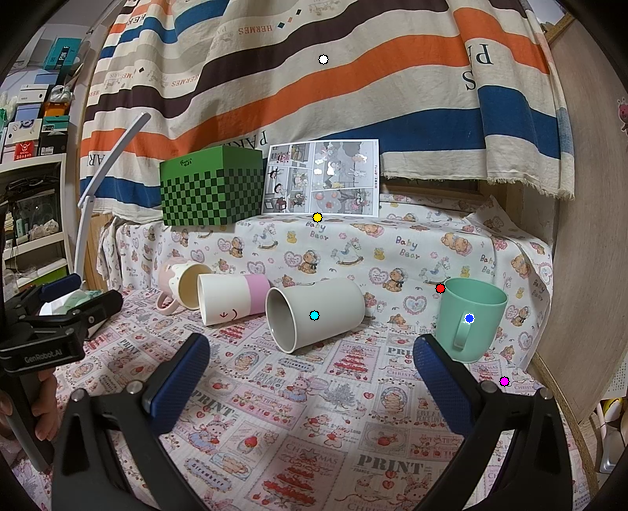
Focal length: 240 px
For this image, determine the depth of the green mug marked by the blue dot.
I'd estimate 20.6cm.
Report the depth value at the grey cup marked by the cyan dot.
That's 27.2cm.
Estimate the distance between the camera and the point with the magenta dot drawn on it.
The point with the magenta dot drawn on it sits about 20.0cm away.
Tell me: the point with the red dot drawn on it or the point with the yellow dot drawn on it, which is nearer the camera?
Looks like the point with the red dot drawn on it.
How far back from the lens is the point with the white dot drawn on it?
Around 34.7cm.
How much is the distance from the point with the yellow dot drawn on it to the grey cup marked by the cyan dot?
roughly 18.5cm
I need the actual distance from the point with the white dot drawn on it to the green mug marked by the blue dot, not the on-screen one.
About 50.2cm, straight-line.
